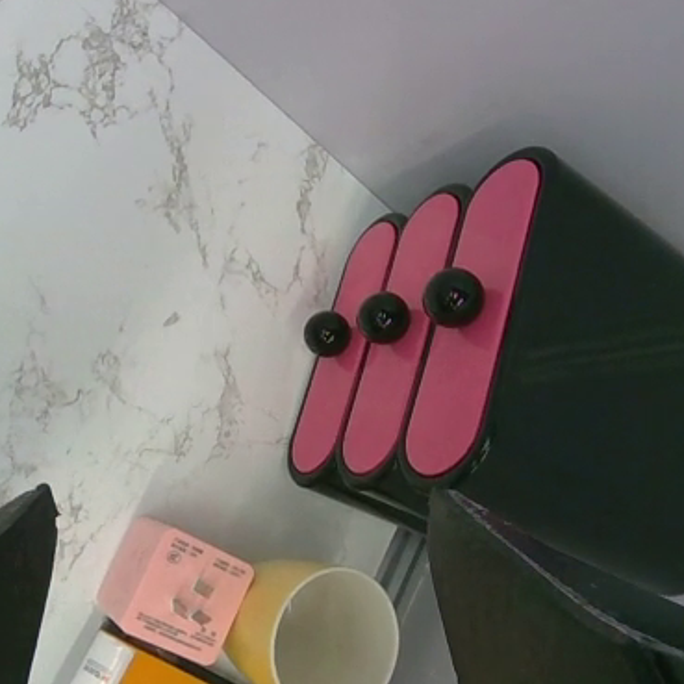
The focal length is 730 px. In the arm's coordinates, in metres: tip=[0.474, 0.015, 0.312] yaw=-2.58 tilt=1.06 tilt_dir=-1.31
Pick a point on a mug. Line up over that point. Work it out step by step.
Mug: pixel (325, 642)
Going straight down, the gripper lands at: (2, 500)
Gap right in the picture ≈ 0.174 m
Gap up in the picture ≈ -0.084 m
Picture right, in the arm's axes = (cos(yaw), sin(yaw)) = (cos(-2.58), sin(-2.58)) = (-0.846, -0.533)
Picture up, in the arm's axes = (-sin(yaw), cos(yaw)) = (0.533, -0.846)
Move = gap right × picture right + gap up × picture up = 0.174 × (-0.846, -0.533) + (-0.084) × (0.533, -0.846) = (-0.192, -0.022) m
Goal = tip + move = (0.474, 0.015) + (-0.192, -0.022) = (0.282, -0.007) m
Length of the move = √((-0.192)² + (-0.022)²) = 0.193 m
Already lined up (within 0.02 m)? 0.193 ≥ 0.02, so no
